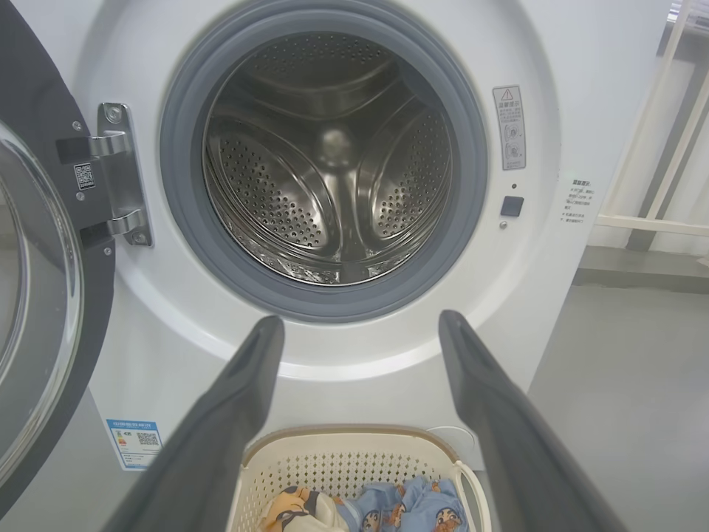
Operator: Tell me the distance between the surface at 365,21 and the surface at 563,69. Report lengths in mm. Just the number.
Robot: 186
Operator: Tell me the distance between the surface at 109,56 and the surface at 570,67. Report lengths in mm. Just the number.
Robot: 413
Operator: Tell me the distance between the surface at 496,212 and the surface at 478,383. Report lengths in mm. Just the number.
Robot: 363
